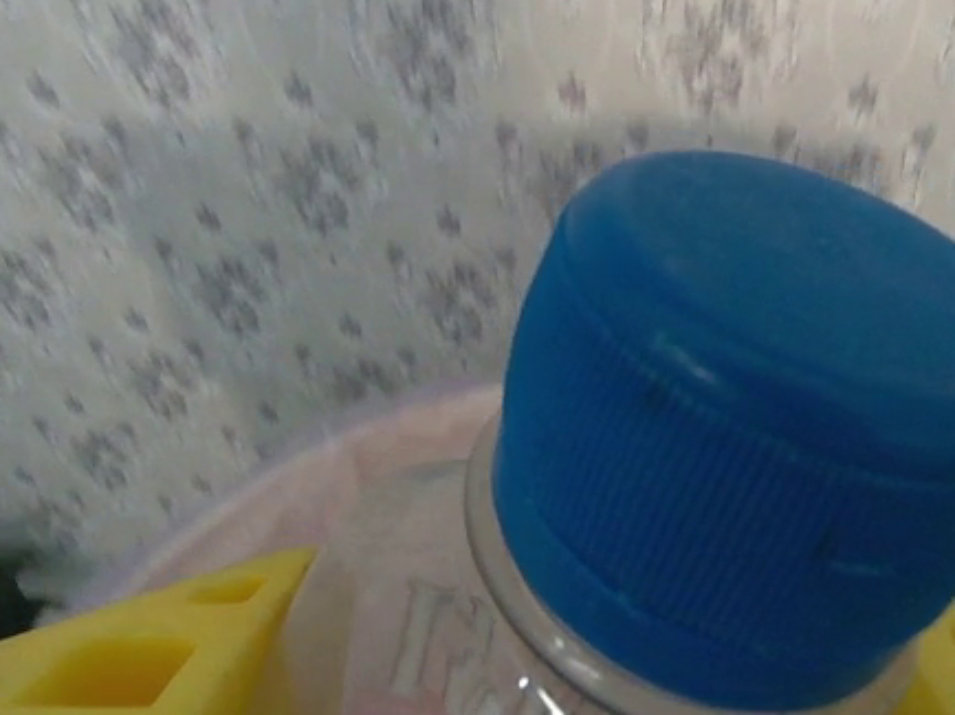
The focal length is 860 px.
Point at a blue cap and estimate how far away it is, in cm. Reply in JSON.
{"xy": [782, 412], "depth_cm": 4.8}
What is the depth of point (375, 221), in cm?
39.7
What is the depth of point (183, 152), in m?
0.385
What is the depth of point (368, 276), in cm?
41.5
